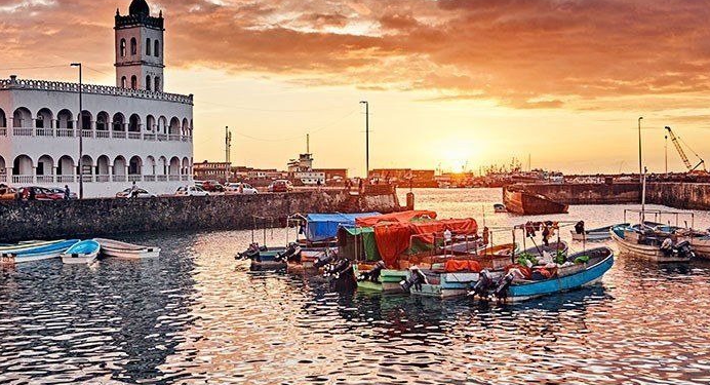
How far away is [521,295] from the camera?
37.2 meters

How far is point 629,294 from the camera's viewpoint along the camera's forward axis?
3875 cm

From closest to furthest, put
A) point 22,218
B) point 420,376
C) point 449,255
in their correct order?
point 420,376
point 449,255
point 22,218

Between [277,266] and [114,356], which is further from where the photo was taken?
[277,266]

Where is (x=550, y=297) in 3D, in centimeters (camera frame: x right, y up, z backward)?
(893, -479, -3790)

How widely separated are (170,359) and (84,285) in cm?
1907

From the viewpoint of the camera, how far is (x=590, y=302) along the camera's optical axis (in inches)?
1424

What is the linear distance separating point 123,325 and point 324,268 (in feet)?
62.6

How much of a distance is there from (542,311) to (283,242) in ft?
134

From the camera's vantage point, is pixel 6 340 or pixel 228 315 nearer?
pixel 6 340

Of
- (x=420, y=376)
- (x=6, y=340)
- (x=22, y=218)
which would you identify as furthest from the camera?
(x=22, y=218)

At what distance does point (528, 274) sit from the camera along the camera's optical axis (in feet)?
123

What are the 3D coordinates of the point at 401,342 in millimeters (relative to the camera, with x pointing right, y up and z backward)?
(1547, -5007, -27647)

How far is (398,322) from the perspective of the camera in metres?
31.5

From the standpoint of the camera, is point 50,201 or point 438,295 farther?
point 50,201

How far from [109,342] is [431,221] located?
26.9 m

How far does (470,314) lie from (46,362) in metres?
16.6

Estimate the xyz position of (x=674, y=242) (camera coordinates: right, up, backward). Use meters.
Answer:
(20.65, -3.25, -53.61)

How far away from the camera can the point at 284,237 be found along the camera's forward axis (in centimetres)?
7807

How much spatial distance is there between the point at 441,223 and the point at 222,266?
552 inches

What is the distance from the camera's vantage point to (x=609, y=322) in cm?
3090

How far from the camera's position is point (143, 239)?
7266 centimetres

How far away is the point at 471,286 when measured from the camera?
123 ft
